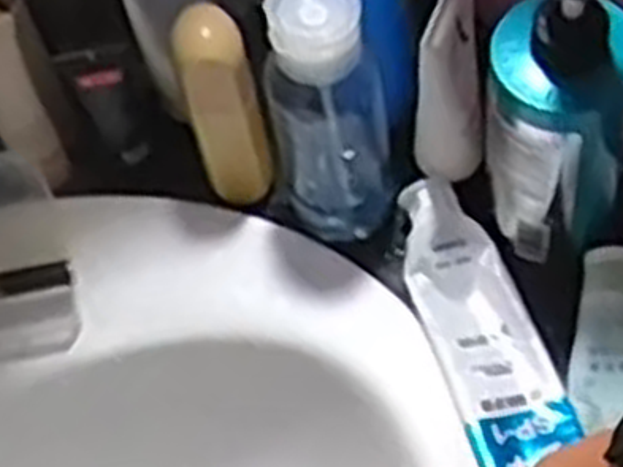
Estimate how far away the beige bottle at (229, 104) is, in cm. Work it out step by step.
Edges: (197, 3), (248, 208)
Physical size ~ 11.0 cm
Size in pixels = sqrt((248 - 197)**2 + (208 - 3)**2) = 211 px
Focal length ~ 1280 px
Distance = focal length * physical size / size in pixels = 1280 * 11.0 / 211 = 66.7 cm
